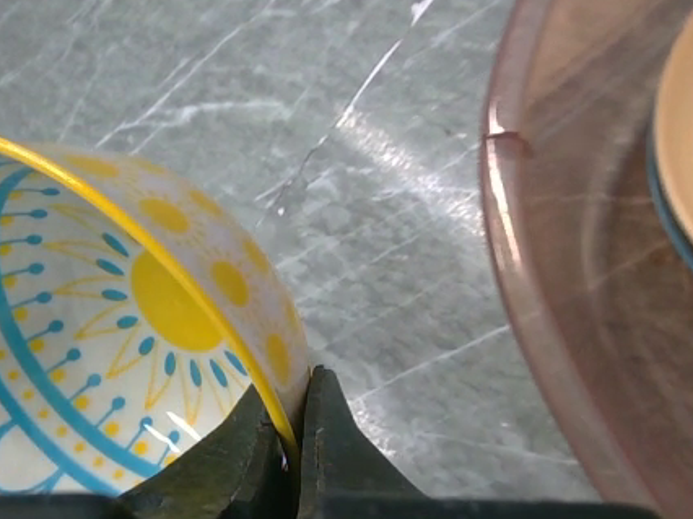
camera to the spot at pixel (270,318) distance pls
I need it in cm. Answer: 12.4cm.
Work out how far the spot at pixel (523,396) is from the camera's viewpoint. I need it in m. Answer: 0.357m.
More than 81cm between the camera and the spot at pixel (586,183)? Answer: No.
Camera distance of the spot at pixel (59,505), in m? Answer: 0.034m.
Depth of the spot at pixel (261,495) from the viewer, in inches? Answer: 3.1in.
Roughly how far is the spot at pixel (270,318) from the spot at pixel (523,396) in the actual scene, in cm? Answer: 26.7cm.
